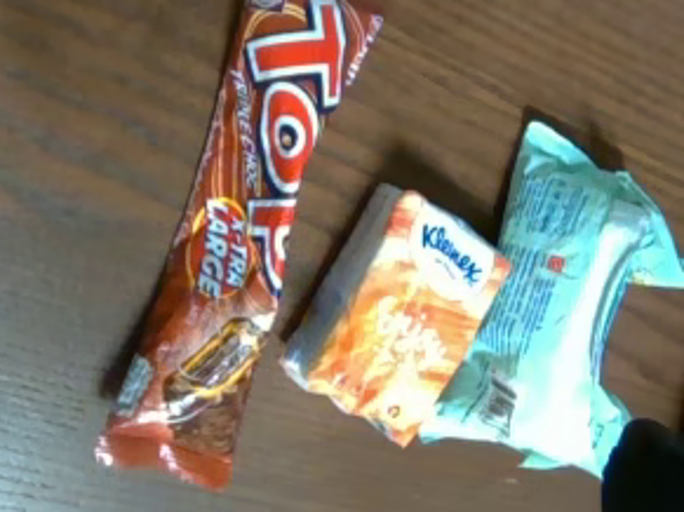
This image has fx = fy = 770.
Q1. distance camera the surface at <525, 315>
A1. Depth: 272mm.

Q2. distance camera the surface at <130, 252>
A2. The depth is 246mm.

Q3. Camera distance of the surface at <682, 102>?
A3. 328mm from the camera.

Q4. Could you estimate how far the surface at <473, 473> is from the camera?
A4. 324mm from the camera.

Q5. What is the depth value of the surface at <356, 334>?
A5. Its depth is about 250mm.

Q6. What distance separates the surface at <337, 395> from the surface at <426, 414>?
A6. About 32mm apart.

